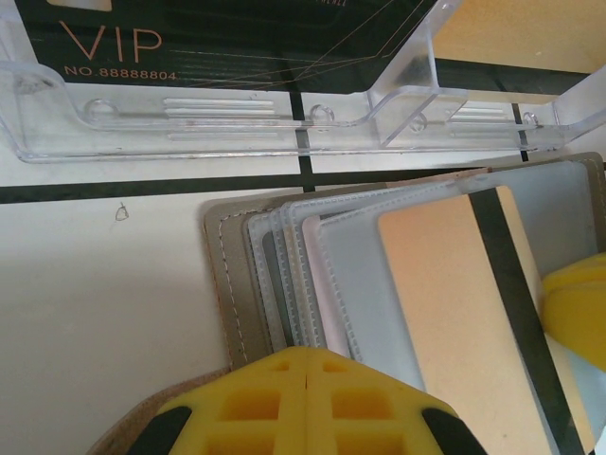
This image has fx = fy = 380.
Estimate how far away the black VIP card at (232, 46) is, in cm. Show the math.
Real size ≈ 9.0 cm
Endpoints: (32, 46), (401, 46)
Size in pixels = 401 − 32 = 369 px
Depth = focal length × real size / size in pixels = 380 × 9.0 / 369 = 9.3 cm
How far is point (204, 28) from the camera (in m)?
0.084
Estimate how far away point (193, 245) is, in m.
0.097
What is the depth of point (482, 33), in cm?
10.6
